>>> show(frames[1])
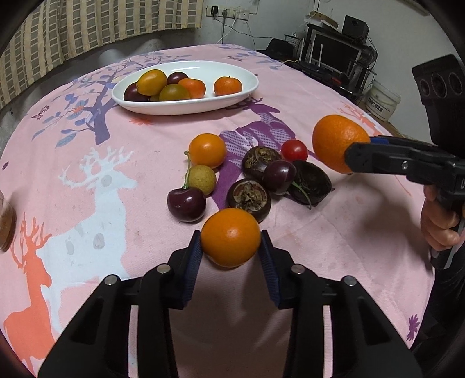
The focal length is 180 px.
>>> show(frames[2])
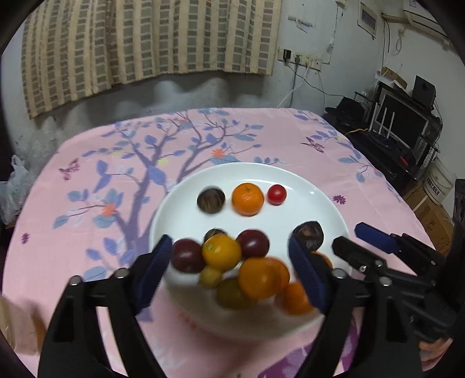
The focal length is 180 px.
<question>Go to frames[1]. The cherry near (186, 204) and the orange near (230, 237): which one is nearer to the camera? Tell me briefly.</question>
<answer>Looks like the orange.</answer>
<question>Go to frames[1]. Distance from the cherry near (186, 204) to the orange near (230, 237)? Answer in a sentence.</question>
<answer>It comes to 0.044 meters.</answer>
